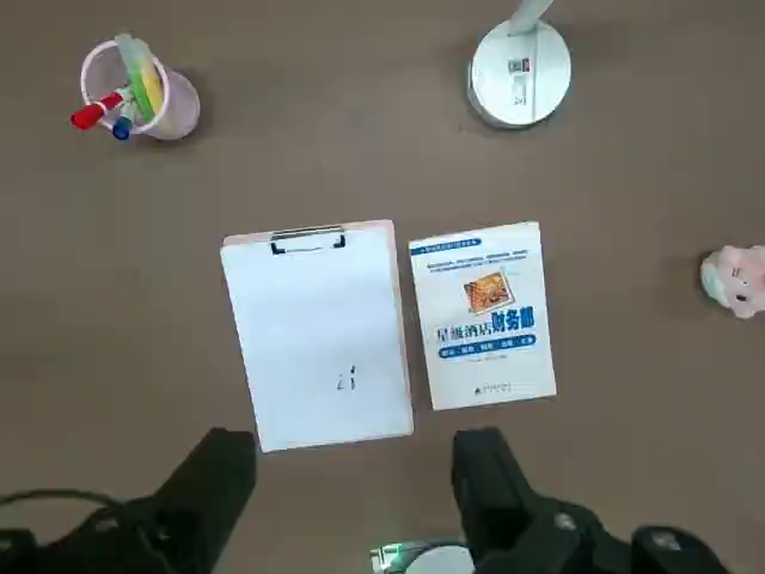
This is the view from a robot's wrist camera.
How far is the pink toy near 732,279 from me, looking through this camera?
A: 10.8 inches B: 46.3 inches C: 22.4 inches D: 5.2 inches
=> C
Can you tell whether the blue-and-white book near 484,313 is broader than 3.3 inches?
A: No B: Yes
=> B
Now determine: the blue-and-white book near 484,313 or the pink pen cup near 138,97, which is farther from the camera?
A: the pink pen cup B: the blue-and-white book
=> B
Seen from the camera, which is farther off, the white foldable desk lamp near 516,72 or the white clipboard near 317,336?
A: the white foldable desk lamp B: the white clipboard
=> B
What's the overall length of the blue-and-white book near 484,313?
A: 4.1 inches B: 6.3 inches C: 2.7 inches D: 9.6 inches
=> D
